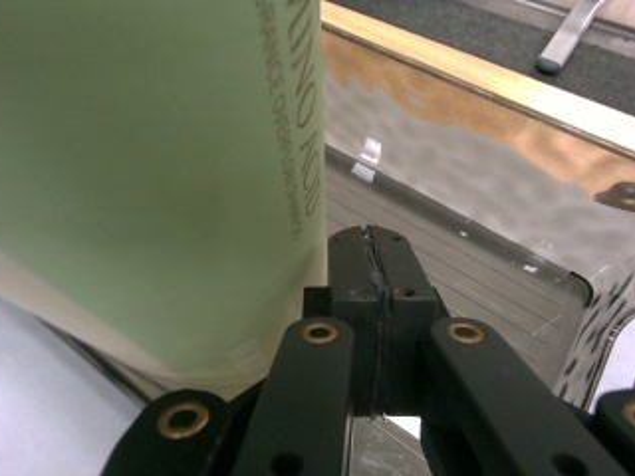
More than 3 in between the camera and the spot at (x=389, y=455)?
yes
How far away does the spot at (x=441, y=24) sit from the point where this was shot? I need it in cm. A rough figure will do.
Roughly 131 cm from the viewpoint.
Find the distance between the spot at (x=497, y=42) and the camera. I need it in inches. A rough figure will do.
Roughly 50 in from the viewpoint.
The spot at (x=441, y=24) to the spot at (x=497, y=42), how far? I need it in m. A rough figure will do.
Close to 0.18 m.
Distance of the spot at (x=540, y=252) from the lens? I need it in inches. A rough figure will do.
Approximately 8 in.
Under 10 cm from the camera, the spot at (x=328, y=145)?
no
